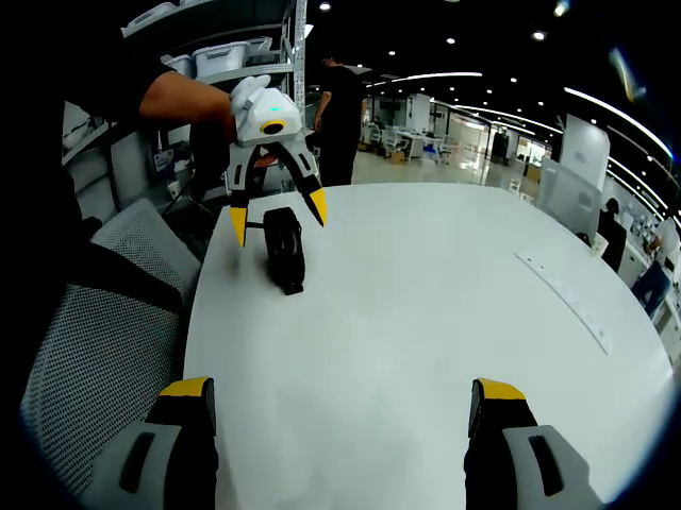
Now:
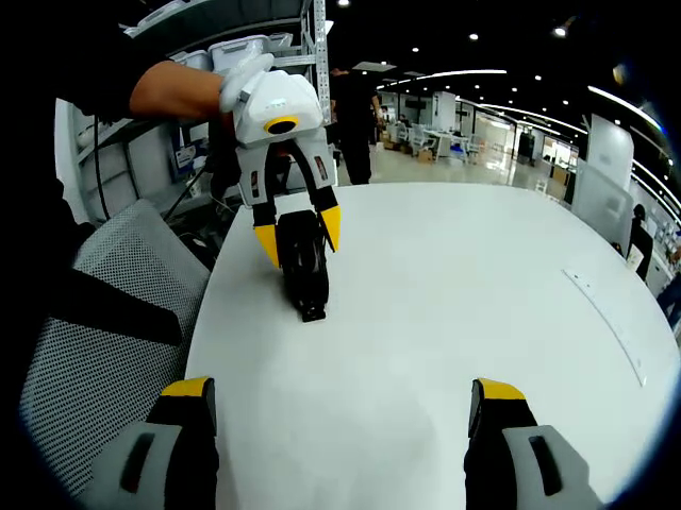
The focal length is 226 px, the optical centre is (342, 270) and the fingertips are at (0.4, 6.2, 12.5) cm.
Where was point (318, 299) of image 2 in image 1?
[297, 279]
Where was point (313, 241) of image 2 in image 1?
[292, 231]
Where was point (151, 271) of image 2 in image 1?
[153, 260]
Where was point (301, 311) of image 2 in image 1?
[283, 287]
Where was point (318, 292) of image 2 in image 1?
[297, 271]
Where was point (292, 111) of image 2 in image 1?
[282, 115]
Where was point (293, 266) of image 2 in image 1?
[276, 249]
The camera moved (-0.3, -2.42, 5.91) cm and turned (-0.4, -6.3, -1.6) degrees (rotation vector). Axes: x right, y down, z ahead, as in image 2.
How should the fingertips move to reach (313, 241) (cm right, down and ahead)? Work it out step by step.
In image 1: (292, 231)
Lens distortion: too large to triangulate
Estimated depth ≈ 20.9 cm
Right of the camera = (x - centre x) × depth / focal length = (313 - 342) × 20.9 / 226 = -2.7 cm
Down from the camera = (y - centre y) × depth / focal length = (241 - 270) × 20.9 / 226 = -2.7 cm
Offset = (right, down, depth) - fingertips = (-2.7, -2.7, 20.9) - (0.4, 6.2, 12.5) = (-3.1, -8.9, 8.4) cm
Between the fingers? no
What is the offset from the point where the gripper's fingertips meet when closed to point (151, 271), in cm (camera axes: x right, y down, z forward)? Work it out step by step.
In image 1: (153, 260)
Lens distortion: significant, but it mostly cancels in the depth
With the camera's turn undone = (153, 260) rotated by (0.4, 6.3, 1.6) degrees = (192, 255)
Disparity in x = 192 - 151 = 41 px
Pixels from centre = 192 - 342 = -150 px
Depth = (focal length × move right - pixels from centre × move ahead) / disparity = (226 × (-0.3) - (-150) × 5.91) / 41 = (-67.8 - (-886.5)) / 41 = 818.7 / 41 = 20.0 cm
Right of the camera ≈ -23.0 cm
Down from the camera ≈ 0.1 cm
Offset = (right, down, depth) - fingertips = (-23.0, 0.1, 20.0) - (0.4, 6.2, 12.5) = (-23.4, -6.1, 7.5) cm
Between the fingers? no
